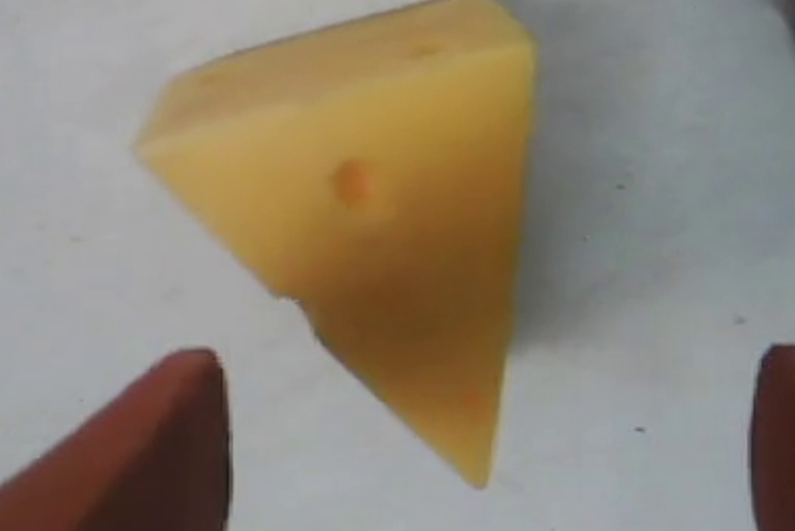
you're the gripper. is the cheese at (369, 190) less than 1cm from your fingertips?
No
